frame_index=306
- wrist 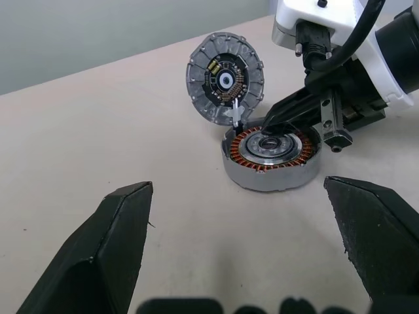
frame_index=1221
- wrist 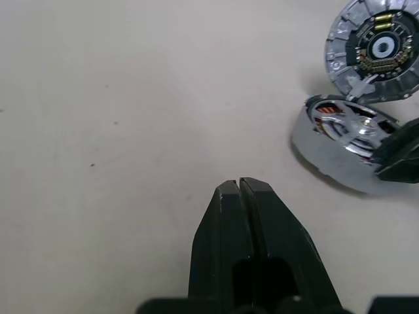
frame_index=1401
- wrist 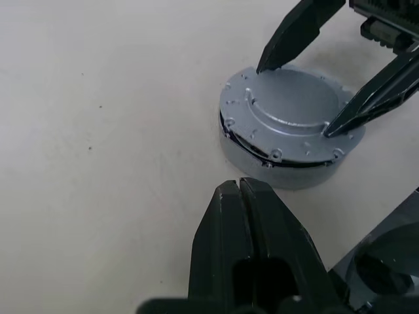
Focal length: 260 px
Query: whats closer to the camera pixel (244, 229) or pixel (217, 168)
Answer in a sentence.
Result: It looks like pixel (244, 229) is nearer.
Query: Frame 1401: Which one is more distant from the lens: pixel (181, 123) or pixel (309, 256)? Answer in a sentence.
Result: My answer is pixel (181, 123).
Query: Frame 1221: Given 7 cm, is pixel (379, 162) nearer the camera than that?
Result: No
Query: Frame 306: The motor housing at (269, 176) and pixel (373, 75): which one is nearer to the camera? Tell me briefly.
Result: Pixel (373, 75).
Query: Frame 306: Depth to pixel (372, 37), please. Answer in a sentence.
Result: It's roughly 15.7 cm from the lens.
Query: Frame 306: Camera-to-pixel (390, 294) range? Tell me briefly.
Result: Roughly 6.8 cm.
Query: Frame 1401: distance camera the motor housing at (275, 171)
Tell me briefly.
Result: Around 15.2 cm.
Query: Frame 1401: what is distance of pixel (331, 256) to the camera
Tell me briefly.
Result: Looks like 14.2 cm.
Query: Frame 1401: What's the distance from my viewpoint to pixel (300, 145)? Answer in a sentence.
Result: The camera is 14.8 cm from pixel (300, 145).
